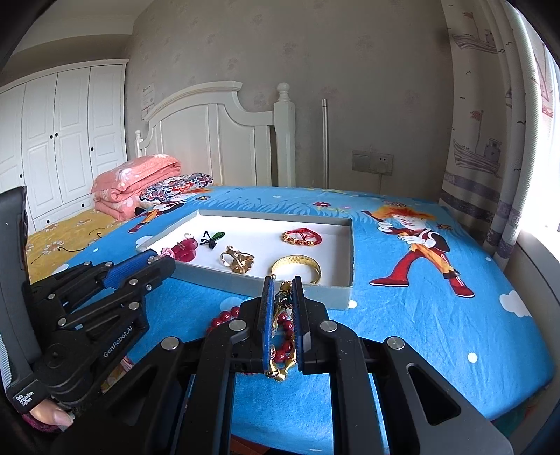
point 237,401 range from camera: 120 millimeters.
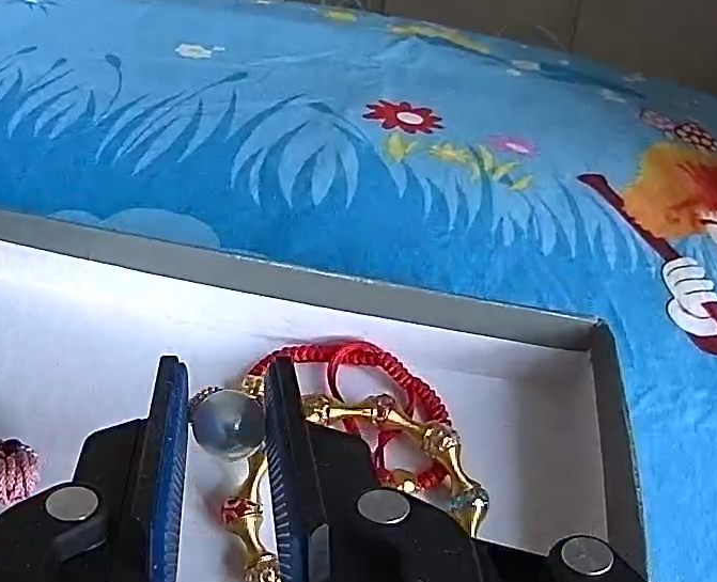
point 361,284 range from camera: 197 millimeters.
